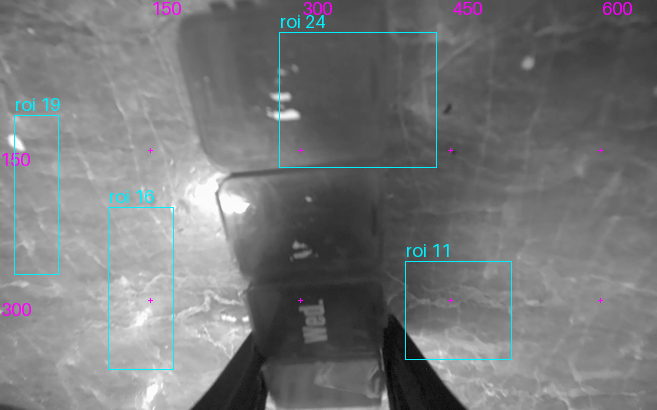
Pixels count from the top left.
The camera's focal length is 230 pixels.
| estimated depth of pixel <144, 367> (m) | 0.113 |
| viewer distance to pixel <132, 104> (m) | 0.069 |
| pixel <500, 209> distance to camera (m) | 0.078 |
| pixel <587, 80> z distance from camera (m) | 0.064 |
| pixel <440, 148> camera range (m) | 0.071 |
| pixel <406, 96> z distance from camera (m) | 0.066 |
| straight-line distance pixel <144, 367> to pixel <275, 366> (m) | 0.086 |
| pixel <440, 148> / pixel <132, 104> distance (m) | 0.094 |
